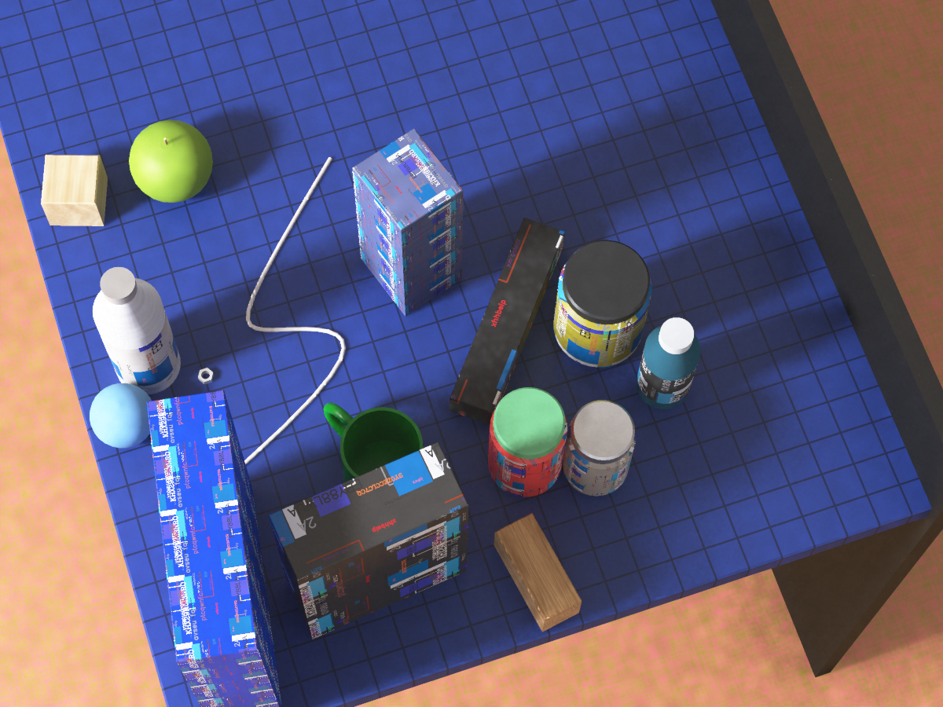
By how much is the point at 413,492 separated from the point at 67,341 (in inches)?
17.48

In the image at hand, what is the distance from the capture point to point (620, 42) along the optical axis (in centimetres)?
208.8

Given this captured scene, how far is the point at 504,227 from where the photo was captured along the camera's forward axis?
201.2cm

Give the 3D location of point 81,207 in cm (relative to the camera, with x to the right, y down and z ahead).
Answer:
(-37.0, -13.8, 196.8)

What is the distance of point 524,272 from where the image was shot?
1.955 m

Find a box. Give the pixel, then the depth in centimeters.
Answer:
(507, 320), 193.8 centimeters

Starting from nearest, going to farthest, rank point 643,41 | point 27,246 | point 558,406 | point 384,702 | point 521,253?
point 558,406
point 521,253
point 643,41
point 384,702
point 27,246

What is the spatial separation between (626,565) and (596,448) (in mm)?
135

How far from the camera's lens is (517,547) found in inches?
72.80

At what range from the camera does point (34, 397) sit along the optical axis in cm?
266.0

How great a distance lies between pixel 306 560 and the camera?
167.9cm

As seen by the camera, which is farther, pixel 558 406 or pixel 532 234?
pixel 532 234

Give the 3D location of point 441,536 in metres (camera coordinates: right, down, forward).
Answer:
(-0.025, 0.154, 1.747)

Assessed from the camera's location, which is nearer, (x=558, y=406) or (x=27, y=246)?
(x=558, y=406)

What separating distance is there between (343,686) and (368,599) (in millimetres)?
86

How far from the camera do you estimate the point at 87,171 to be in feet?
6.469

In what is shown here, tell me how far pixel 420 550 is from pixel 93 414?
34.7 cm

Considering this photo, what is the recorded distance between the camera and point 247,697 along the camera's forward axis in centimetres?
173.8
